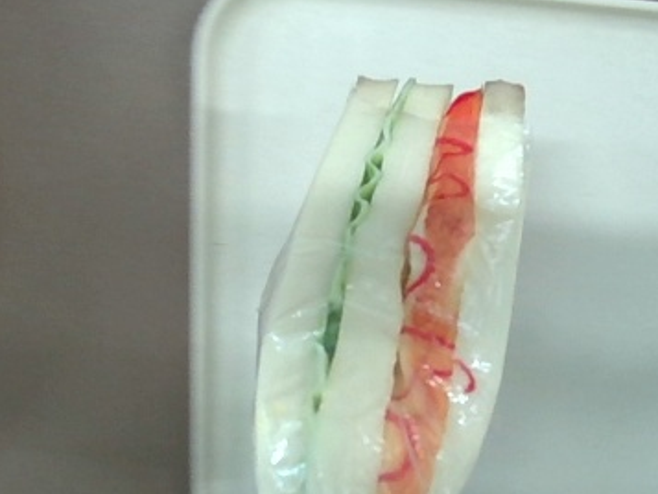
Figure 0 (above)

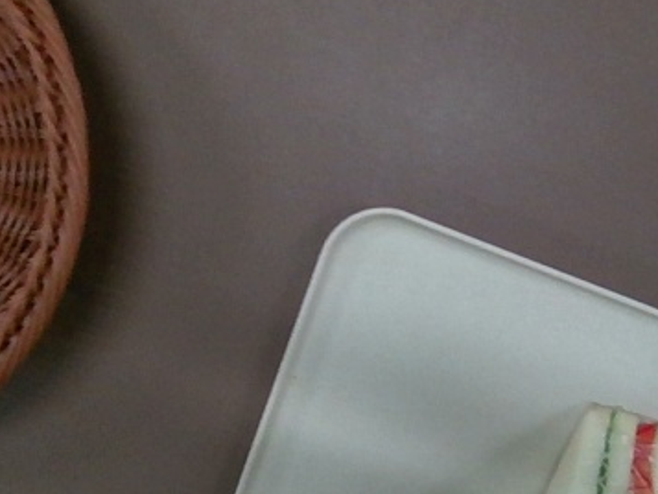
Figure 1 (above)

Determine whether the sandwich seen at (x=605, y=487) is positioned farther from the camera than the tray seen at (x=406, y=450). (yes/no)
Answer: No.
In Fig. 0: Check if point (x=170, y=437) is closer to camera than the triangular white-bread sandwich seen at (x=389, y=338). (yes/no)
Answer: No.
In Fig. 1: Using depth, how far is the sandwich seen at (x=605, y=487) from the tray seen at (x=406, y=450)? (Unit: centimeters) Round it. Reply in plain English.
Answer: approx 11 cm
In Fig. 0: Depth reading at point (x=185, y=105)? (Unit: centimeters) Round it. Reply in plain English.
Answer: 29 cm from the camera.
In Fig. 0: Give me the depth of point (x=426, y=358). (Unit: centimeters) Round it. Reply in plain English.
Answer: Roughly 14 cm.
